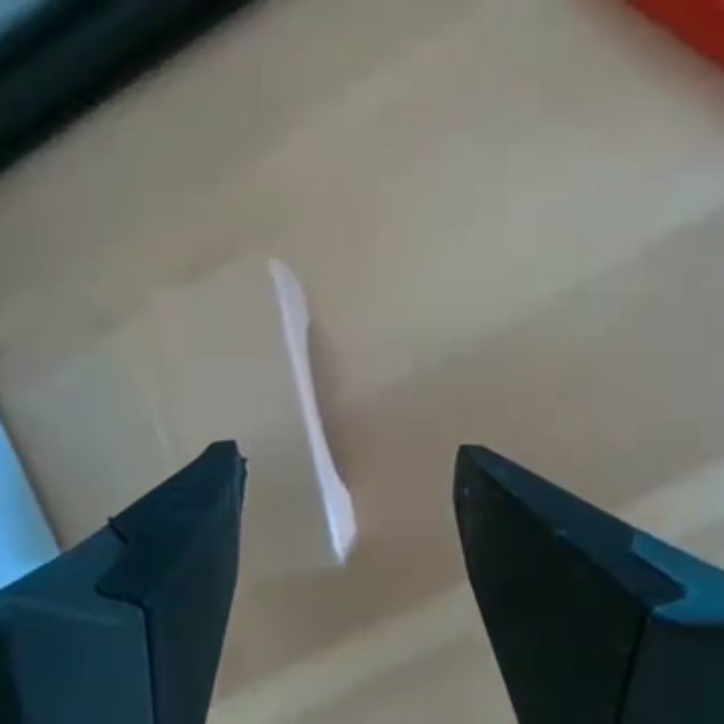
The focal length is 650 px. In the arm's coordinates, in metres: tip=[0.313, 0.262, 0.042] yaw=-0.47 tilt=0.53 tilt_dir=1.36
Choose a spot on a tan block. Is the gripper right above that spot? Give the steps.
Tan block: pixel (244, 405)
Where the gripper would land: (360, 481)
Error right in the picture ≈ -0.023 m
Error up in the picture ≈ 0.016 m
Picture right, in the arm's axes = (cos(yaw), sin(yaw)) = (cos(-0.47), sin(-0.47)) = (0.892, -0.453)
Picture up, in the arm's axes = (-sin(yaw), cos(yaw)) = (0.453, 0.892)
Move = error right × picture right + error up × picture up = -0.023 × (0.892, -0.453) + 0.016 × (0.453, 0.892) = (-0.013, 0.025) m
New position = tip + move = (0.313, 0.262) + (-0.013, 0.025) = (0.300, 0.287) m
Distance to move = √((-0.013)² + 0.025²) = 0.028 m
Lined up (within 0.02 m)? 0.028 ≥ 0.02, so no
